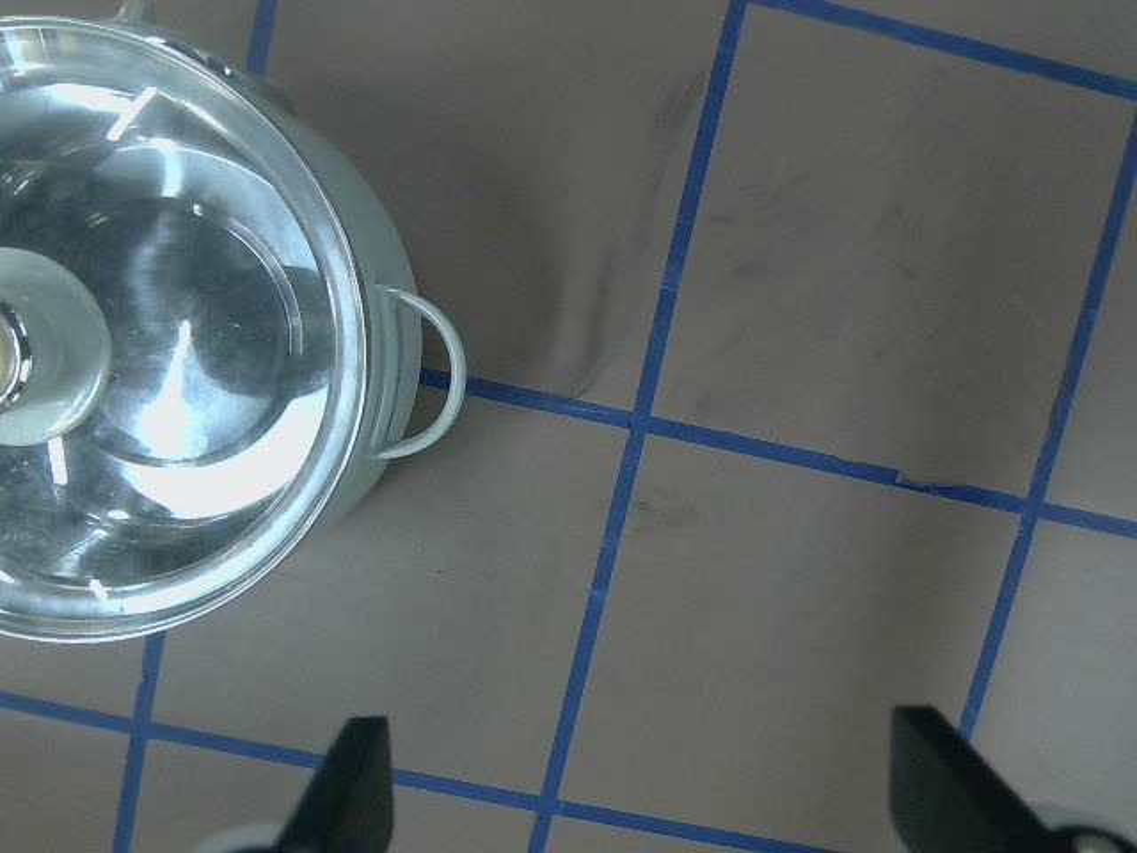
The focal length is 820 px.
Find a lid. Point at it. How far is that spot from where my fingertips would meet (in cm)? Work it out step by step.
Where the fingertips would meet: pixel (634, 729), depth ≈ 16.0 cm
Lid: pixel (180, 374), depth ≈ 38.1 cm
Ahead = object depth − fingertip depth = 38.1 − 16.0 = 22.1 cm
Right of the fingertips ≈ -19.6 cm
Down from the fingertips ≈ -8.2 cm
Distance = √(ahead² + right² + down²) = √(22.1² + (-19.6)² + (-8.2)²) = 30.7 cm
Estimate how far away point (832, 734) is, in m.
0.491
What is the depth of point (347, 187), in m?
0.349
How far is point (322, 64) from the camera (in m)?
0.434
